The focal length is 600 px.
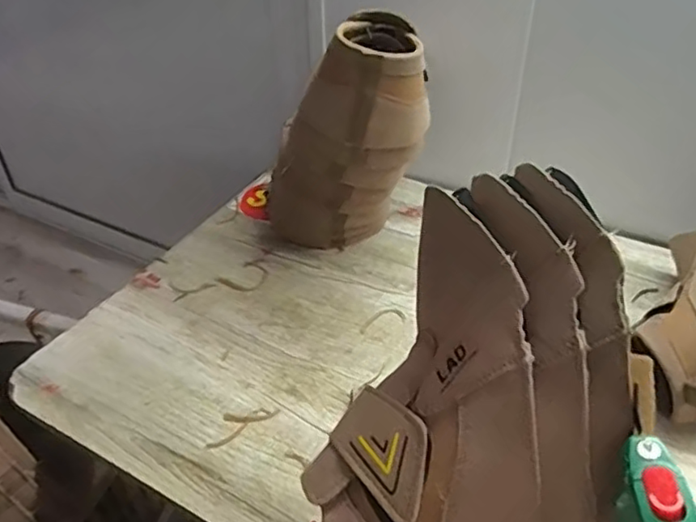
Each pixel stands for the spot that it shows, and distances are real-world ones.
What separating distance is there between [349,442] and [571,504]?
0.389 ft

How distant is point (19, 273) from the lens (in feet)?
5.569

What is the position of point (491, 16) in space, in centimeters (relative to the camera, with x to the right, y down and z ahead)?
(18.7, -31.8, 77.9)

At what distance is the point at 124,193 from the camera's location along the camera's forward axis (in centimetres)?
199.7

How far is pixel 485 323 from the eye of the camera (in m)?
0.326

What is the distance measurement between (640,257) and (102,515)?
78.7cm

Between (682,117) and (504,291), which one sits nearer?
(504,291)

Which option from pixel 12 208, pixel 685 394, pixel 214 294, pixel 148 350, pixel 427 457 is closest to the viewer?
pixel 427 457

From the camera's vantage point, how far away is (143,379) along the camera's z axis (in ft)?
2.148

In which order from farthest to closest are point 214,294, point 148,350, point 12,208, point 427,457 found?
1. point 12,208
2. point 214,294
3. point 148,350
4. point 427,457

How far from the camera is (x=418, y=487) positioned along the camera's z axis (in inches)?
12.02

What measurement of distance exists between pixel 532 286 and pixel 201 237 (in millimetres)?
619

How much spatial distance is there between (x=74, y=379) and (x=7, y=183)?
166.9 centimetres

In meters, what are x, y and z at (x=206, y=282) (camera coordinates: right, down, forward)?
(-0.183, 0.028, 0.787)

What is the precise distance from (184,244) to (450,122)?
1.363 ft

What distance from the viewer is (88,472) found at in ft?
2.196

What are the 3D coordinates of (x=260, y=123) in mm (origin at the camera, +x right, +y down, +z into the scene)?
(-296, -464, 2034)

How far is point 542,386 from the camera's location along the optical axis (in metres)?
0.307

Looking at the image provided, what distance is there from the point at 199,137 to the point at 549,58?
1.516 m

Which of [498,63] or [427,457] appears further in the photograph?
[498,63]

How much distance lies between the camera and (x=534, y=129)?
81.2cm

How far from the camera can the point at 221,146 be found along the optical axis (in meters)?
2.044
